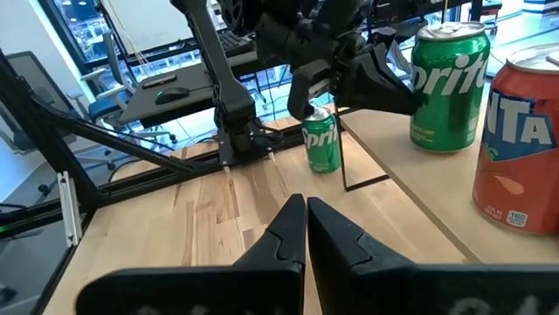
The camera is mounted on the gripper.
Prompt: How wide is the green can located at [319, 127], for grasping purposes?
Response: The breadth of the green can located at [319, 127] is about 61 millimeters.

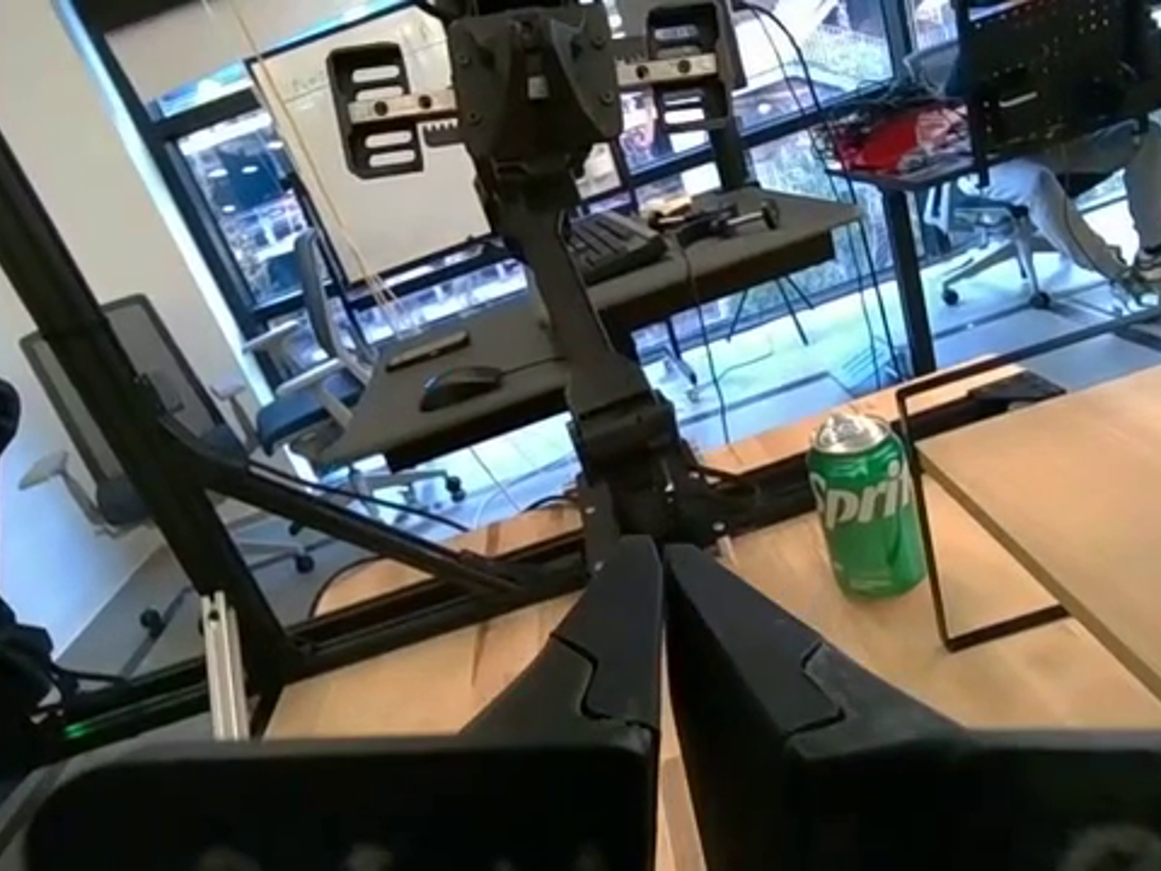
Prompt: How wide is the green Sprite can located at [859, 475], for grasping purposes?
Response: The breadth of the green Sprite can located at [859, 475] is about 61 millimeters.

